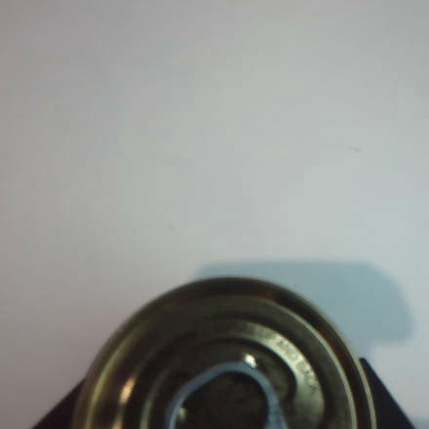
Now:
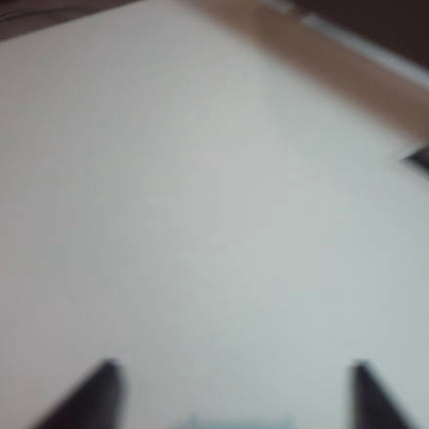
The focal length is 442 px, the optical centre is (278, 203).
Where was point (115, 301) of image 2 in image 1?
[156, 75]
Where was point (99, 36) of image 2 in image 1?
out of view
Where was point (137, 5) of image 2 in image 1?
out of view
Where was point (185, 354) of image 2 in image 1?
[266, 150]
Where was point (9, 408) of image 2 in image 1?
[6, 216]
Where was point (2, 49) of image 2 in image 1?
out of view
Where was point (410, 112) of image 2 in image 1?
out of view
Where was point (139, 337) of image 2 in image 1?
[194, 125]
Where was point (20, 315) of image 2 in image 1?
[23, 93]
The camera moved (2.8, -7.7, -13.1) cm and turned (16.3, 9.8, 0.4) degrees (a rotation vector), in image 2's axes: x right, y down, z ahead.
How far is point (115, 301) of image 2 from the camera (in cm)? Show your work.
Same point in image 1: (156, 75)
Lens distortion: small
Corrected for the turn = (156, 75) rotated by (-16.3, -9.8, -0.4) degrees = (76, 202)
Parallax in y = 202 - 301 = -99 px
Pixels from centre = 202 - 203 = -1 px
Depth = (focal length × move down - pixels from centre × move ahead) / parallax = (442 × (-7.7) - (-1) × (-13.1)) / (-99) = (-3403.4 - 13.1) / (-99) = -3416.5 / (-99) = 34.5 cm
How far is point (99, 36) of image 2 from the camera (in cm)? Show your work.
Same point in image 1: out of view, so can't triangulate
Estimated depth ≈ 63.1 cm
